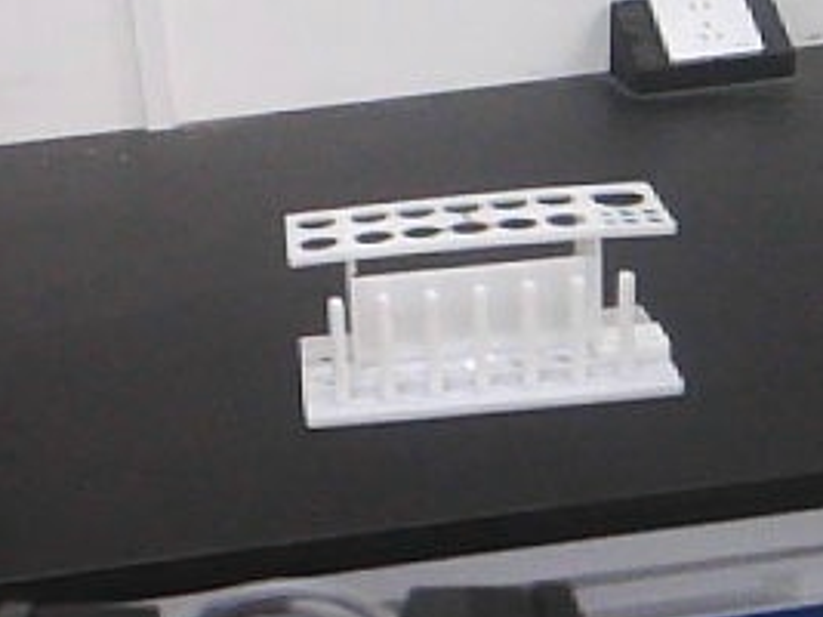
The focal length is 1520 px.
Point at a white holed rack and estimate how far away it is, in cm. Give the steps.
Pixel: (507, 328)
Endpoints: (476, 195), (496, 407)
Size in pixels = sqrt((496 - 476)^2 + (407 - 195)^2) = 213 px
Physical size ≈ 12.7 cm
Distance from the camera = focal length * physical size / size in pixels = 1520 * 12.7 / 213 = 90.6 cm
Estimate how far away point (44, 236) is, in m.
1.175
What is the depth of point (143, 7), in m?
1.359
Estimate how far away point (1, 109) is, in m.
1.390
